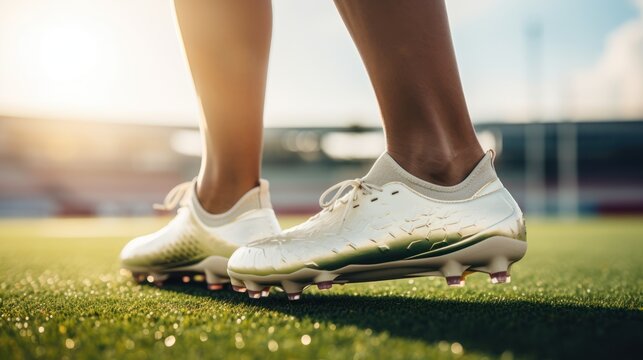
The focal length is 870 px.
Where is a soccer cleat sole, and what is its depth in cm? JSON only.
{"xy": [442, 266], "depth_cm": 80.3}
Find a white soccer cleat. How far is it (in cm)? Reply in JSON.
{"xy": [392, 235], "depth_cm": 80.4}
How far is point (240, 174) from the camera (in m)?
0.978
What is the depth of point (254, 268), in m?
0.825
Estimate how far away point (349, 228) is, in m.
0.825
